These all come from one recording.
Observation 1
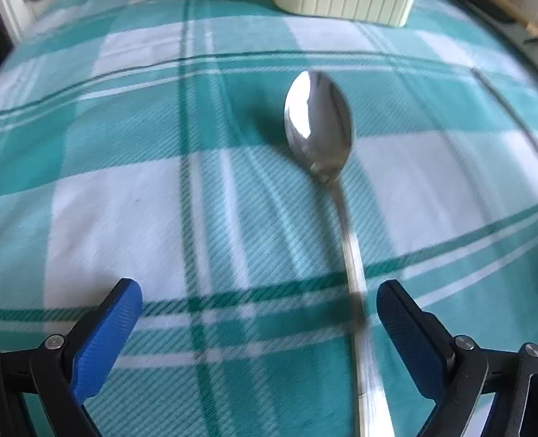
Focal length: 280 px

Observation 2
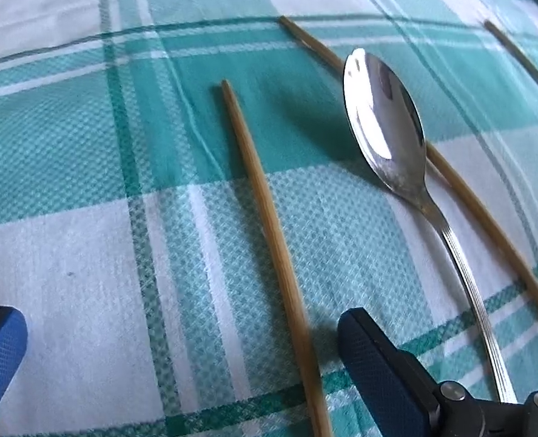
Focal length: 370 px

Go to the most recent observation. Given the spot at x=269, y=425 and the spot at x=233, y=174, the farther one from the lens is the spot at x=233, y=174.
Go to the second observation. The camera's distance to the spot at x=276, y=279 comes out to 12.3 centimetres.
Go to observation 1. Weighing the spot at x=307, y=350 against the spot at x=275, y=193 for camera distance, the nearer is the spot at x=307, y=350.
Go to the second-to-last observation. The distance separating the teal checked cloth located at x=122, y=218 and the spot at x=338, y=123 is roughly 12.3 centimetres.
